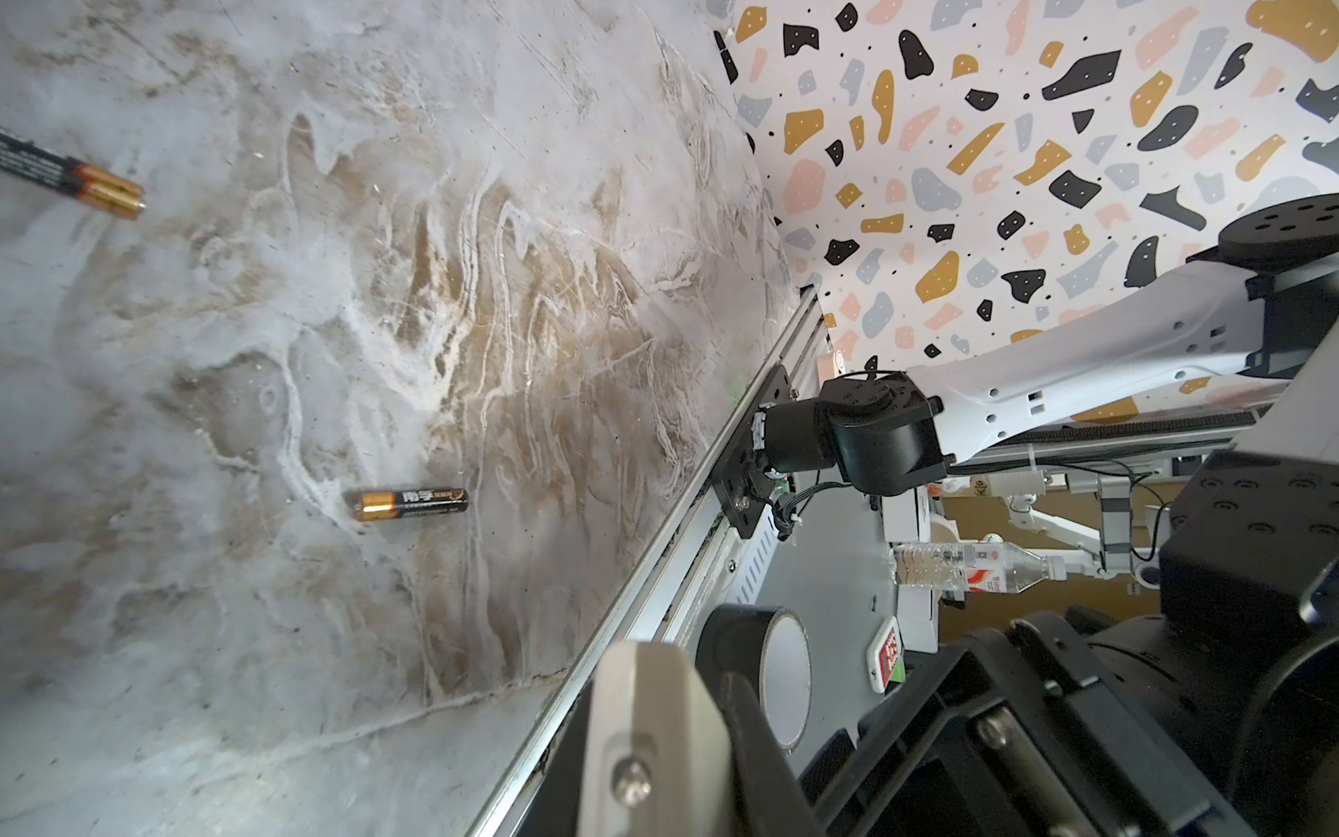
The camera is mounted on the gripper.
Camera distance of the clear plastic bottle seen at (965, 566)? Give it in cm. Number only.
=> 73.0
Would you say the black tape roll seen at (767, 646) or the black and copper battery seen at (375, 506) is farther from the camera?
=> black tape roll
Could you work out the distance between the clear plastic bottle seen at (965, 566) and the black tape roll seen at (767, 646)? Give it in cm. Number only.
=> 57.5
